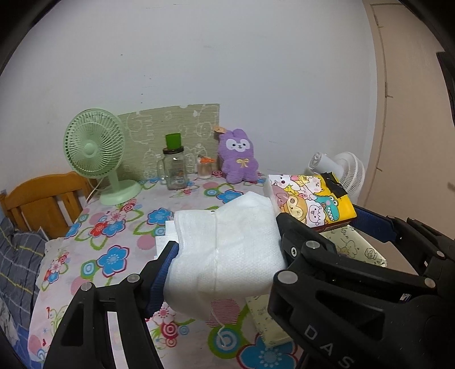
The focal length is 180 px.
The green desk fan at (93,141) lies at a distance from the yellow pack at (316,200) of about 512 millimetres.
The distance from the camera to the green desk fan at (93,141) is 349 millimetres.
In the depth comparison of the yellow pack at (316,200) and the flowered cloth at (109,243), the closer one is the yellow pack.
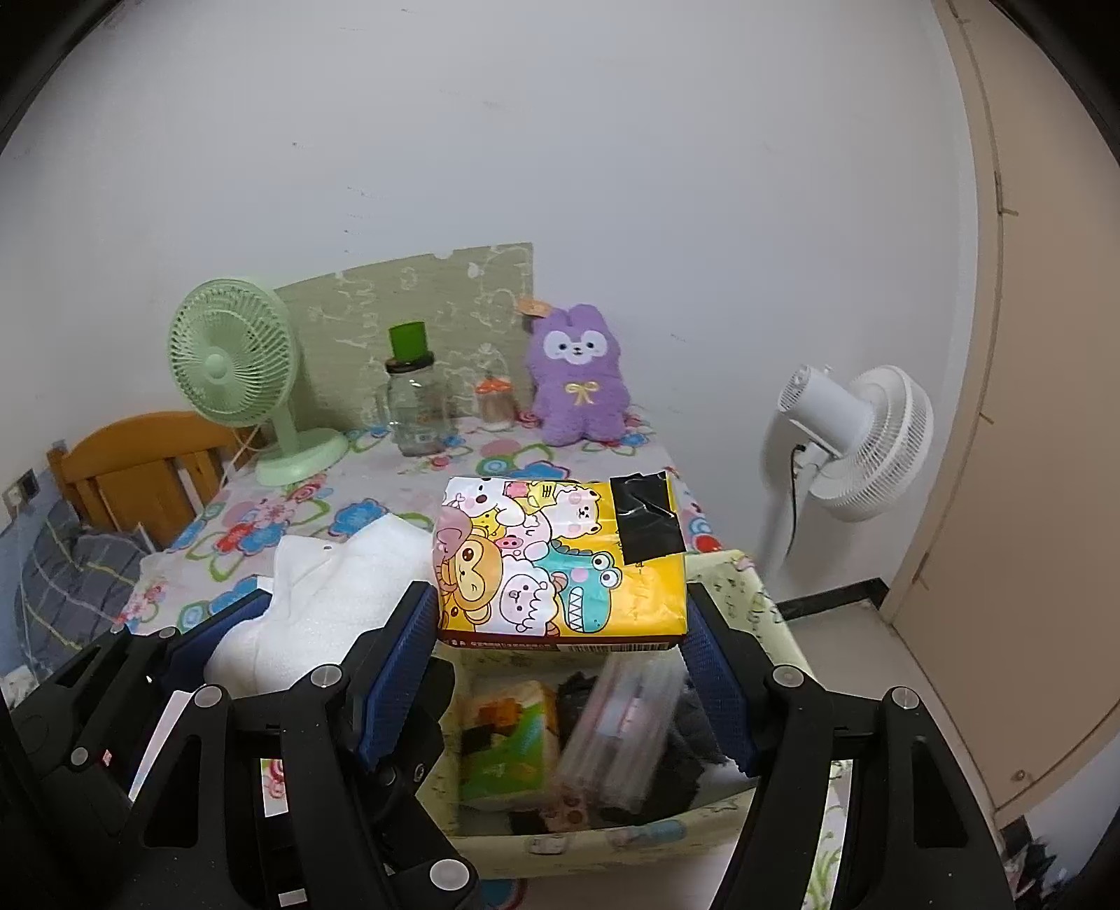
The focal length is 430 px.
The yellow cartoon tissue pack at (538,563) lies at a distance from the green fan at (231,339) of about 532 millimetres.
The distance from the camera to the yellow cartoon tissue pack at (538,563) is 115 millimetres.
In the depth comparison of the white cloth at (332,592) and the green fan at (231,339), the closer one is the white cloth.
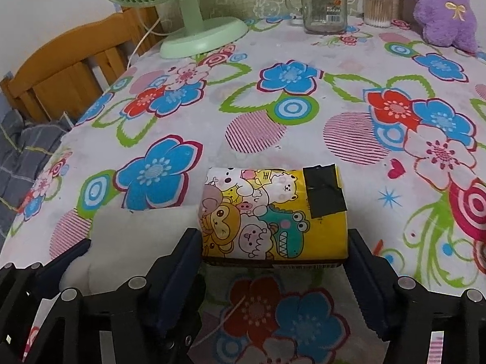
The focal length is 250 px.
The yellow cartoon tissue pack at (258,217) lies at a distance from the purple plush at (443,13) of about 436 millimetres.
The distance from the camera to the purple plush at (443,13) is 278 millimetres.
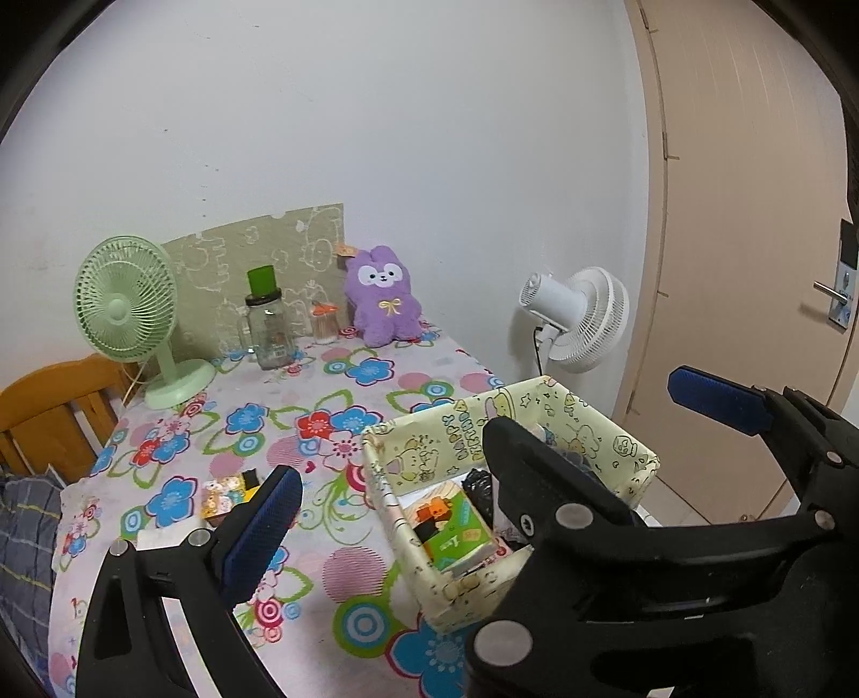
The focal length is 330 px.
The pale yellow fabric bin at (422,449) lies at a distance from the purple plush rabbit at (377,286) of about 420 millimetres.
The distance from the camera to the purple plush rabbit at (377,286) is 618 millimetres.
